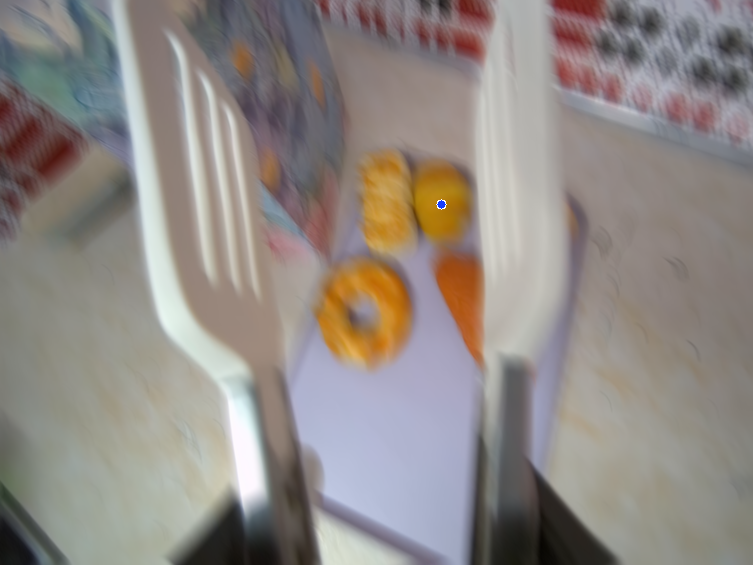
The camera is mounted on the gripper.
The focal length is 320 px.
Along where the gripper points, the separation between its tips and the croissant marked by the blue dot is 280 mm.
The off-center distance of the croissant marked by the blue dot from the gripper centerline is 63 mm to the right.
